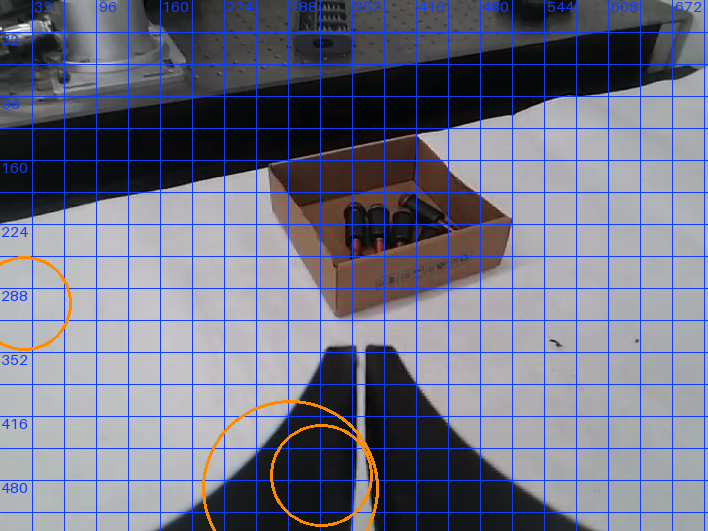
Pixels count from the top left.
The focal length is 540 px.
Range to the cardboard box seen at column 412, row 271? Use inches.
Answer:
From where the picture was taken, the cardboard box seen at column 412, row 271 is about 15.6 inches away.
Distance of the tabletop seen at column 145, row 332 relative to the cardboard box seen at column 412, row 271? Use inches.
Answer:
The cardboard box seen at column 412, row 271 and the tabletop seen at column 145, row 332 are 7.6 inches apart.
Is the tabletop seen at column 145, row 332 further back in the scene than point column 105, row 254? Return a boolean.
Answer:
False
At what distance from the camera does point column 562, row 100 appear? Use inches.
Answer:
Measured from the camera, point column 562, row 100 is 26.5 inches away.
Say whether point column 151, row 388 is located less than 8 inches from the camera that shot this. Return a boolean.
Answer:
False
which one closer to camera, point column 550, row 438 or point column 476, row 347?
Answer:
Comparing point column 550, row 438 with point column 476, row 347, the nearer to the camera is point column 550, row 438.
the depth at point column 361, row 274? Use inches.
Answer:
The distance from the camera to point column 361, row 274 is 14.8 inches.
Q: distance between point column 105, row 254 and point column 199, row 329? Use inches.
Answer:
From point column 105, row 254 to point column 199, row 329 it is 4.6 inches.
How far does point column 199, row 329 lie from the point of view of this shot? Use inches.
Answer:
From where the picture was taken, point column 199, row 329 is about 15.2 inches away.
